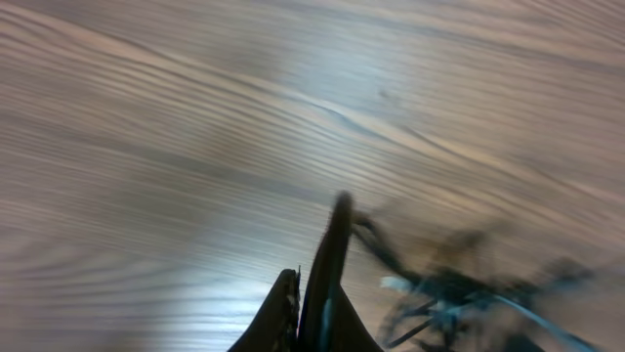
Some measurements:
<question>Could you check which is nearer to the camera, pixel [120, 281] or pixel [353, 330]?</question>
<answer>pixel [353, 330]</answer>
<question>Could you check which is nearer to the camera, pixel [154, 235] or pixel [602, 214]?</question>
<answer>pixel [154, 235]</answer>
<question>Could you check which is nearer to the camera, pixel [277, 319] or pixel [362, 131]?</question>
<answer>pixel [277, 319]</answer>
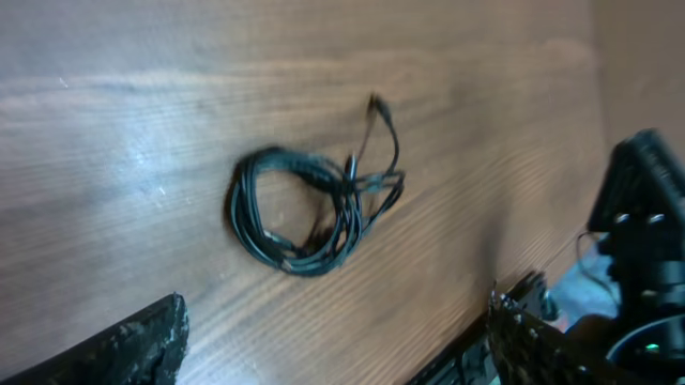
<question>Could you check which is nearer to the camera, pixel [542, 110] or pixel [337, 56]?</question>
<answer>pixel [337, 56]</answer>
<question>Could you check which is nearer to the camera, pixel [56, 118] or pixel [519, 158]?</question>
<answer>pixel [56, 118]</answer>
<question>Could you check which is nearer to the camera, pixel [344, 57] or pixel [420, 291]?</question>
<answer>pixel [344, 57]</answer>
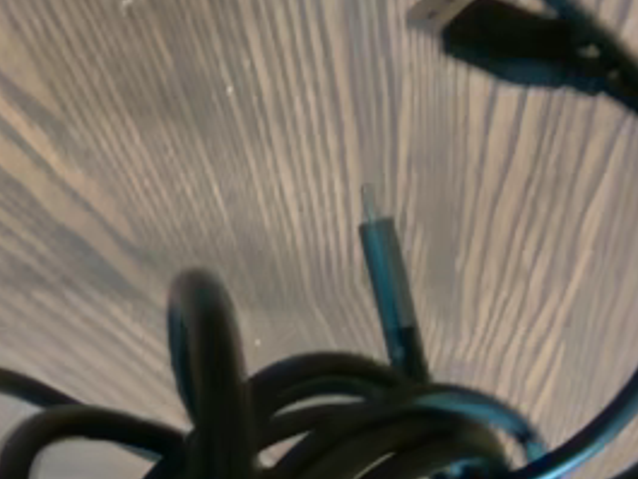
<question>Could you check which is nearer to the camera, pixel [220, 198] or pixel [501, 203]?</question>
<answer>pixel [220, 198]</answer>
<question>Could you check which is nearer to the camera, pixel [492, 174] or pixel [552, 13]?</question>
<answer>pixel [552, 13]</answer>
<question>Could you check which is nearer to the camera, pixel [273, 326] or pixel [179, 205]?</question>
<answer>pixel [179, 205]</answer>
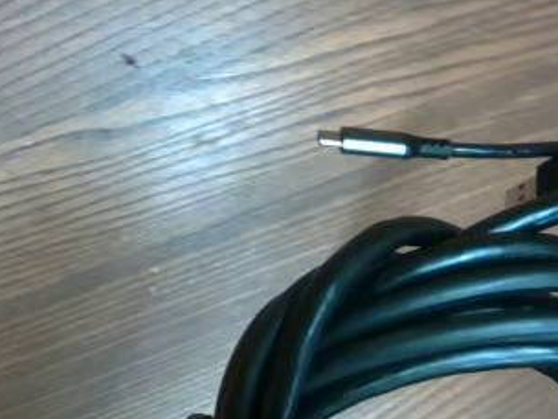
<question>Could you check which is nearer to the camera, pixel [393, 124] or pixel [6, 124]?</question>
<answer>pixel [6, 124]</answer>
